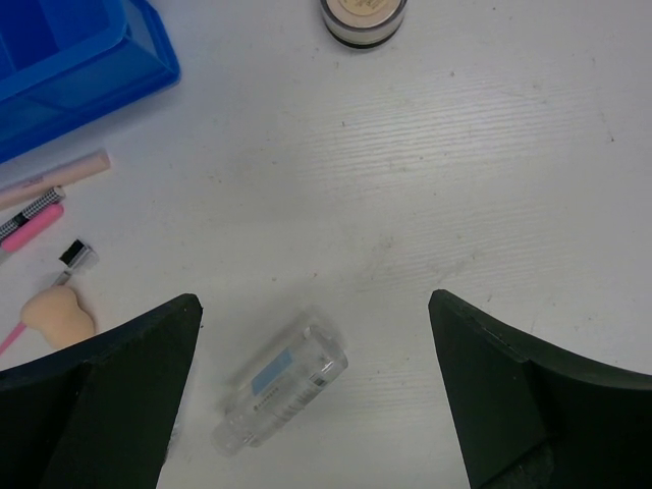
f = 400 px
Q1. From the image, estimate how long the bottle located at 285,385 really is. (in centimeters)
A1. Around 12.1 centimeters, longest side.

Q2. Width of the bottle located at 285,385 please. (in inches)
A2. 1.6 inches or so.

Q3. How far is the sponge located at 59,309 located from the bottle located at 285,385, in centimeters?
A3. They're about 18.7 centimeters apart.

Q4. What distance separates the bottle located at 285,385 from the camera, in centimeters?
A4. Close to 28.4 centimeters.

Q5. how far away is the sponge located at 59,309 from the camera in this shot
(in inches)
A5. The sponge located at 59,309 sits about 12.2 inches away.

